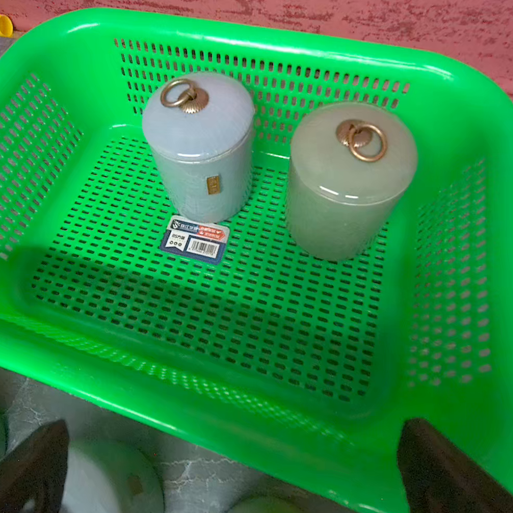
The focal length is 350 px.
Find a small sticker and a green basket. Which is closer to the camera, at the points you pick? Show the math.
Small sticker: at (193, 239), depth ≈ 30.2 cm
Green basket: at (280, 356), depth ≈ 25.9 cm
Comparison: 25.9 < 30.2
Answer: green basket
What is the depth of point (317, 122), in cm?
23.2
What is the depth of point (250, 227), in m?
0.305
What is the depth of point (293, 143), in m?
0.233
